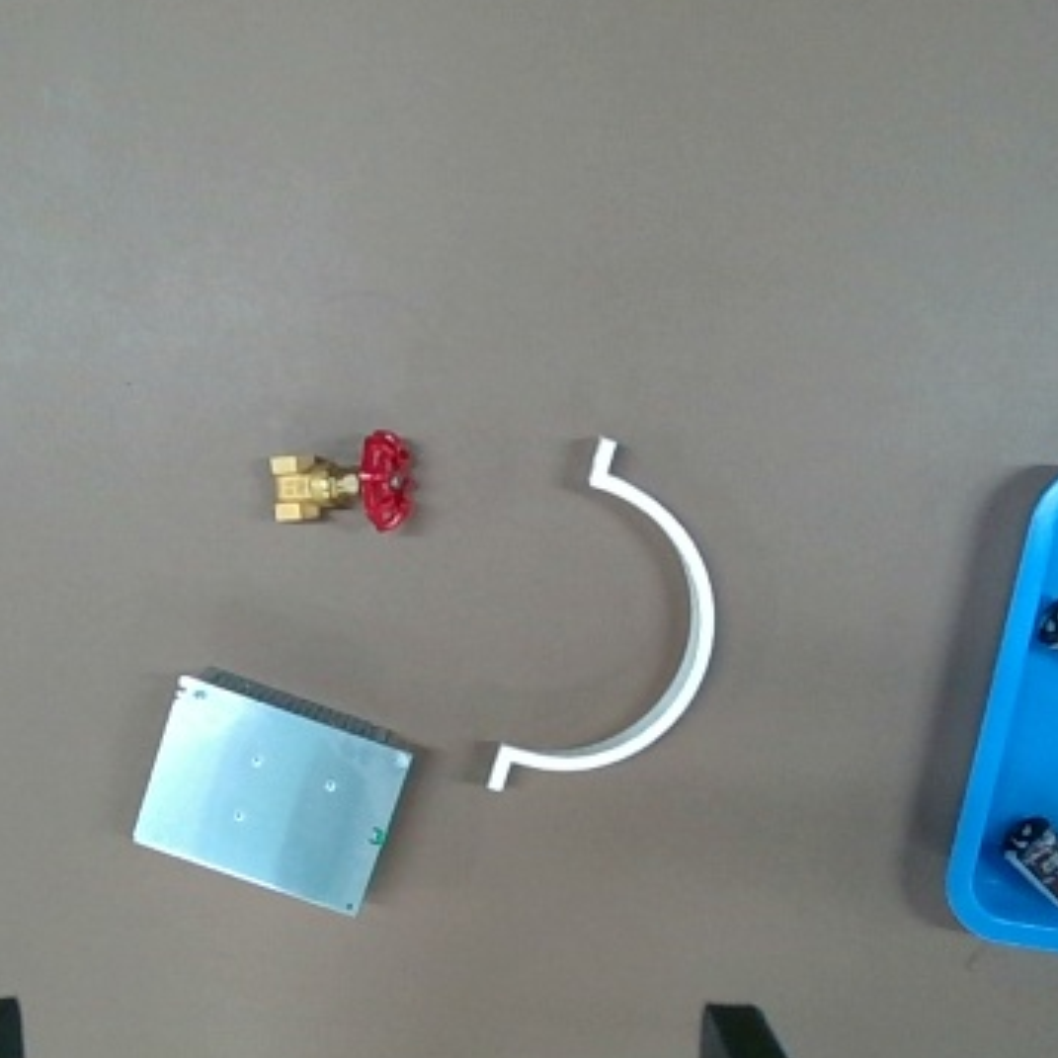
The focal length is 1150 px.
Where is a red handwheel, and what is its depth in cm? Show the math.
Location: (386, 484)
Endpoints: (386, 431), (386, 529)
Span in pixels = 529 - 431 = 98 px
Physical span: about 5.0 cm
Distance = focal length * physical span / span in pixels = 1150 * 5.0 / 98 = 58.7 cm
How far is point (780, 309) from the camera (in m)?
0.604
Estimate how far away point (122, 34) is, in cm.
59.6
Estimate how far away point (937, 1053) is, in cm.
66.6
